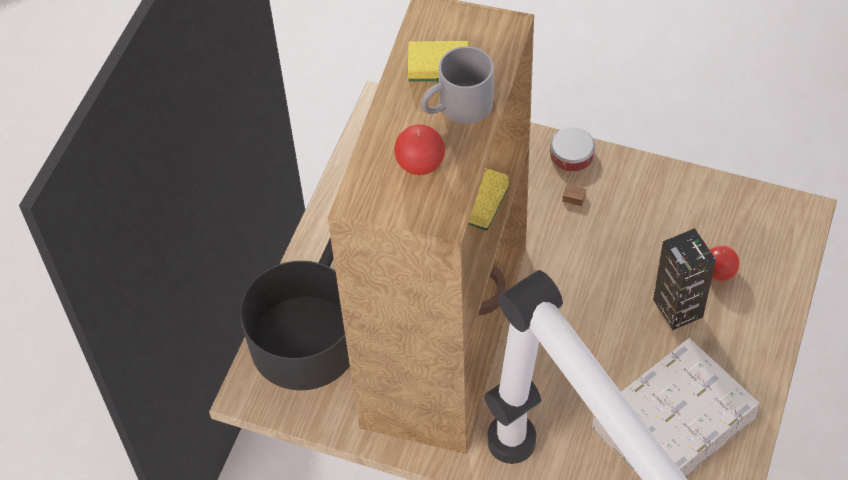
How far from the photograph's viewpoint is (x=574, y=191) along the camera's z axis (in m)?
2.924

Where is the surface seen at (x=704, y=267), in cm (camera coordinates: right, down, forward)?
(47.3, 4.6, 263.2)

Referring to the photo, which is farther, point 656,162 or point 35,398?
point 35,398

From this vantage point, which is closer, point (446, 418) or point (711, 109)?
point (446, 418)

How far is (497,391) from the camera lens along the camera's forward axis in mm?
2504

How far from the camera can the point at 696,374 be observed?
8.712 ft

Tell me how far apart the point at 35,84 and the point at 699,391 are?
226.6 centimetres

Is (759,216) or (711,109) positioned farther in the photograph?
(711,109)

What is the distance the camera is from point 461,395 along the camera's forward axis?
8.139 ft

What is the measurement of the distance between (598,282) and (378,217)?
2.581 ft

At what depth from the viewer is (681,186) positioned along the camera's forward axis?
9.665 ft

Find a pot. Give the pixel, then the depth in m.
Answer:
(296,324), 2.802 m

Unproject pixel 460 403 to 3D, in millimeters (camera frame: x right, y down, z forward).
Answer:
(59, 262, 2505)

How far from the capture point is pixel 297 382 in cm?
270.5

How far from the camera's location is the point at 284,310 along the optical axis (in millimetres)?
2819

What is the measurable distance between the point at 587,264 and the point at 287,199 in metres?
0.873

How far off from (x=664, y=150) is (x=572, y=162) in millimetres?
1102

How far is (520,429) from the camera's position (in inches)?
101.39

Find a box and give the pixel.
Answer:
(687, 406)
